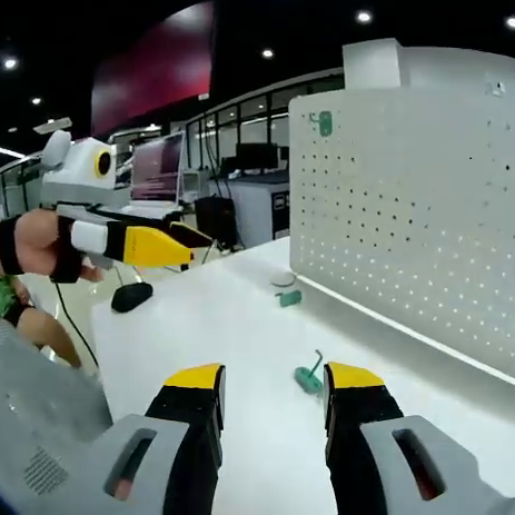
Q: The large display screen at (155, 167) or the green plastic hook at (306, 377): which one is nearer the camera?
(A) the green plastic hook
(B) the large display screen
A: A
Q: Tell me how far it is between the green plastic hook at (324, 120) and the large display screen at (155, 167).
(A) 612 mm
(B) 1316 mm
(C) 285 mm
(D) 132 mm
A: A
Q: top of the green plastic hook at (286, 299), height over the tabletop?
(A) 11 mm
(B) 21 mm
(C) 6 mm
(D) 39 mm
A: B
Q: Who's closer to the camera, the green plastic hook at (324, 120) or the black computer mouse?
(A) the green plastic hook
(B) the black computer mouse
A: A
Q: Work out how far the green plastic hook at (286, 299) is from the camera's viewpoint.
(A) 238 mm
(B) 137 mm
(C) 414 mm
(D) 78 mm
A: C
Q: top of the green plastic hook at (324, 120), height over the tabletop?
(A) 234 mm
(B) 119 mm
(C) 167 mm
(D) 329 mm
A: D
